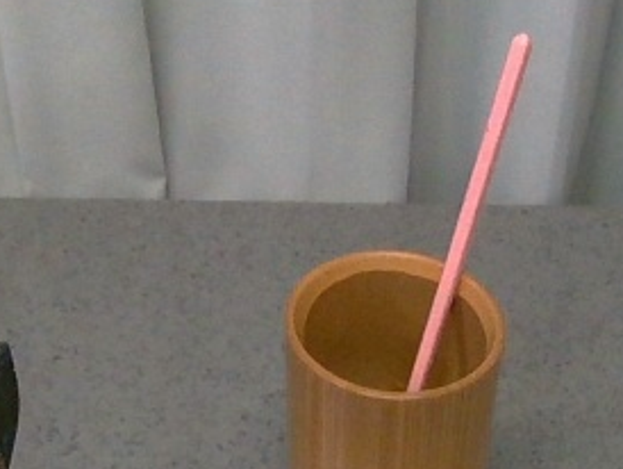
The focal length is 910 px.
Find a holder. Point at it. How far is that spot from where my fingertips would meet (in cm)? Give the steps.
Where the fingertips would meet: at (367, 367), depth ≈ 10.0 cm
Holder: at (392, 456), depth ≈ 32.1 cm
Forward = object depth - fingertip depth = 32.1 - 10.0 = 22.1 cm
Right of the fingertips ≈ 2.6 cm
Down from the fingertips ≈ 8.1 cm
Distance = √(forward² + right² + down²) = √(22.1² + 2.6² + 8.1²) = 23.7 cm
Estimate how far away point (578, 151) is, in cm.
66.4
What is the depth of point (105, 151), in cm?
62.2
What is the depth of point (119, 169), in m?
0.63
